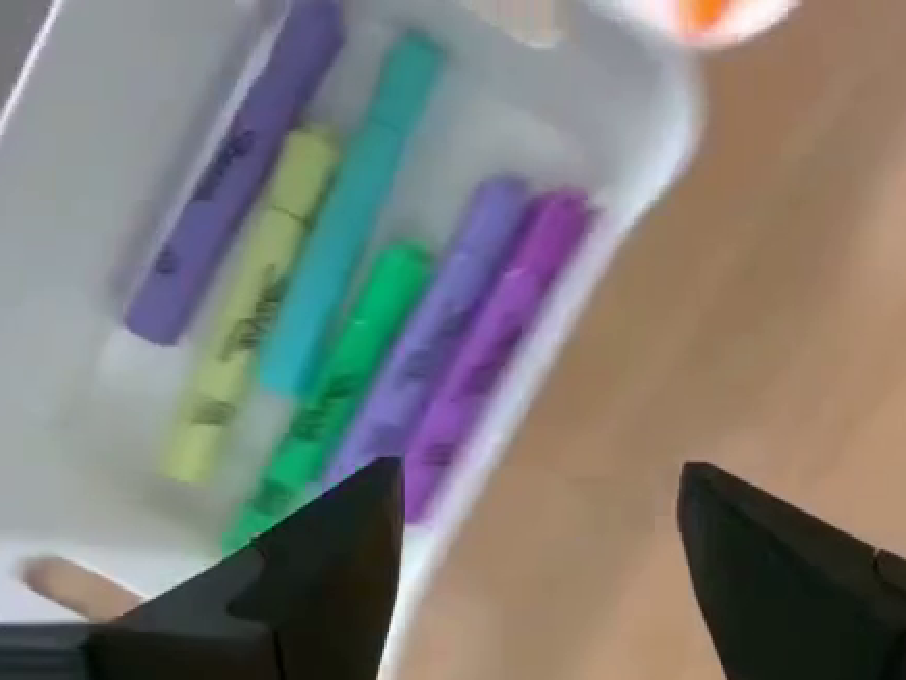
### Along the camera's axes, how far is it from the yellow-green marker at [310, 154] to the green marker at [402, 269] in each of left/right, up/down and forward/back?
2.6 centimeters to the right, 3.3 centimeters down, 0.7 centimeters forward

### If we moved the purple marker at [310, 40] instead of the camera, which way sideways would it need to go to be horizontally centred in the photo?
right

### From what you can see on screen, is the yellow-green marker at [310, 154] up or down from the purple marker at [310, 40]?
down

